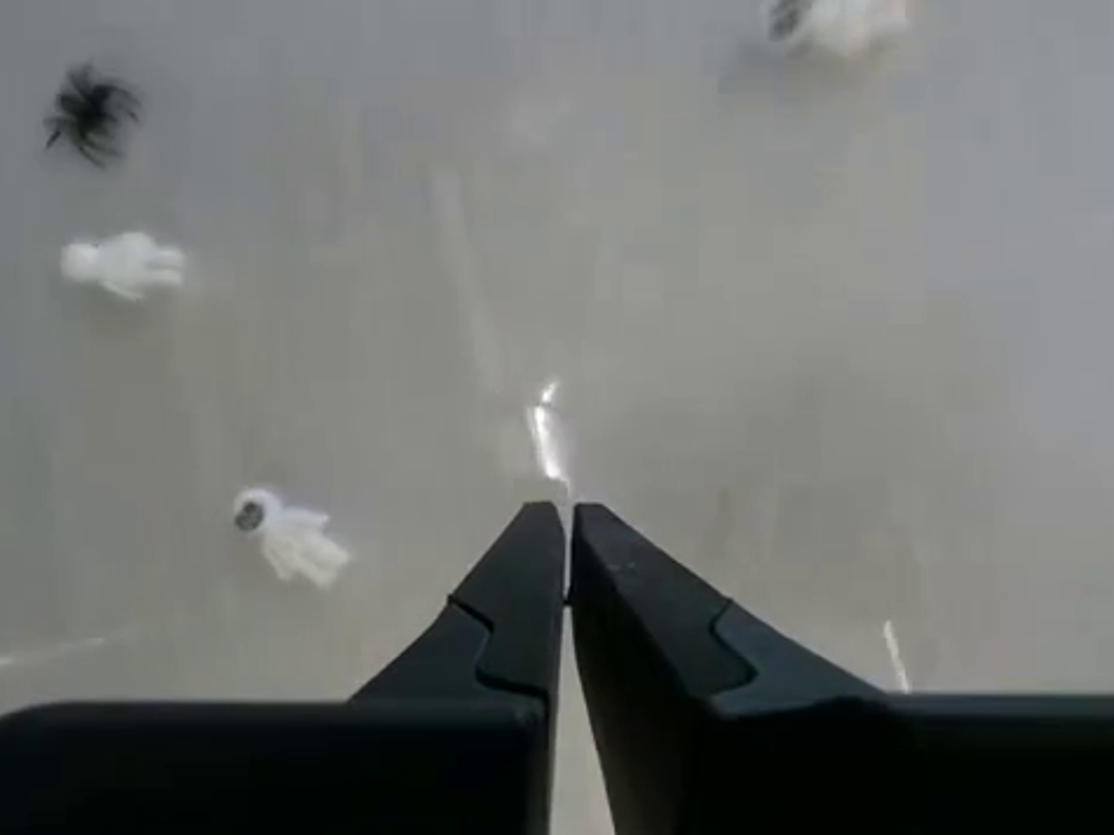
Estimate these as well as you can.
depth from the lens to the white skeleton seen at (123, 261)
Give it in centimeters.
21.9 cm
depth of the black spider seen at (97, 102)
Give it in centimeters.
23.0 cm
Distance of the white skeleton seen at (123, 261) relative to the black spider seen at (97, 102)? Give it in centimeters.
5.4 cm
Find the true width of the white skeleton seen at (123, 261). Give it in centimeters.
2.0 cm
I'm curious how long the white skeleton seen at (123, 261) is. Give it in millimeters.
36 mm
